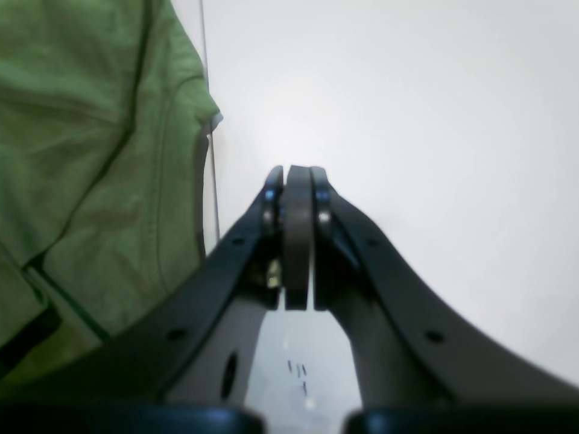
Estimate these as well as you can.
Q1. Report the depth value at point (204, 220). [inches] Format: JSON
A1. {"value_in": 6.0}

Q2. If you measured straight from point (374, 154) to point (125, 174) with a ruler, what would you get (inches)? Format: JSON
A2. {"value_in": 4.6}

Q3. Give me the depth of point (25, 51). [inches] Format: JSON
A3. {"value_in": 6.2}

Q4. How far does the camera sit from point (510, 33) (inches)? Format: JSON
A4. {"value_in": 6.4}

